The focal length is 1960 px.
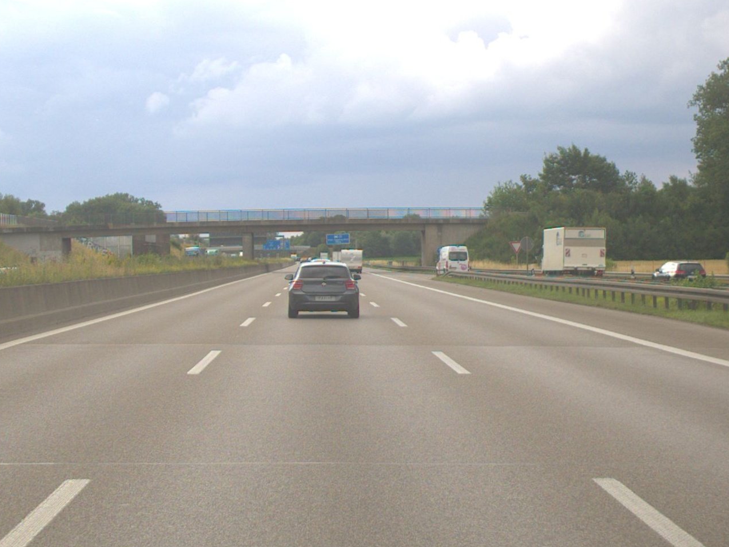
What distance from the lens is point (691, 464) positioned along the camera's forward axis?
14.2 metres

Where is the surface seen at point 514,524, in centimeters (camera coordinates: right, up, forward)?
(86, -143, 1121)

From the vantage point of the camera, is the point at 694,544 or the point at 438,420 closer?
the point at 694,544

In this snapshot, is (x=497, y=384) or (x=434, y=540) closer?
(x=434, y=540)

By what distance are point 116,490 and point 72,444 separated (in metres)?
3.08

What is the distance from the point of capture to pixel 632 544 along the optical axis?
33.9ft

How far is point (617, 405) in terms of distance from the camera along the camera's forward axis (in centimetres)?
1989

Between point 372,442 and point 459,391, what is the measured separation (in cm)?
586

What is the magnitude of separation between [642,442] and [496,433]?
1290 mm

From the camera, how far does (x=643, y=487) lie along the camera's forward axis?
12791 millimetres

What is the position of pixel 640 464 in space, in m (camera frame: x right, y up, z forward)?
(1.99, -1.37, 14.19)

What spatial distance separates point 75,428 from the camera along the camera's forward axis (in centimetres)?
1672

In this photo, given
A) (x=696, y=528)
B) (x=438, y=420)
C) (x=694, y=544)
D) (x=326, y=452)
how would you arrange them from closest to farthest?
(x=694, y=544)
(x=696, y=528)
(x=326, y=452)
(x=438, y=420)

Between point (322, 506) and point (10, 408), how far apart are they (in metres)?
7.96

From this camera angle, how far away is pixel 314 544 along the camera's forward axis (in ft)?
33.6

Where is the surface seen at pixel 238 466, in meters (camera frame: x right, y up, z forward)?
(-0.90, -1.37, 13.99)

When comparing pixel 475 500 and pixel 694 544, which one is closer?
pixel 694 544

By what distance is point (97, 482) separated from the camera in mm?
12956

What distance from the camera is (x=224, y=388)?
22180 mm

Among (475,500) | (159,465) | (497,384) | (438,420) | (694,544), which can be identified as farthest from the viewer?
(497,384)

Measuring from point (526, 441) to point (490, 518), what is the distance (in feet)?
15.3

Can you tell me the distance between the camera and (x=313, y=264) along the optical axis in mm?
46901

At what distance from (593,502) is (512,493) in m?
0.57
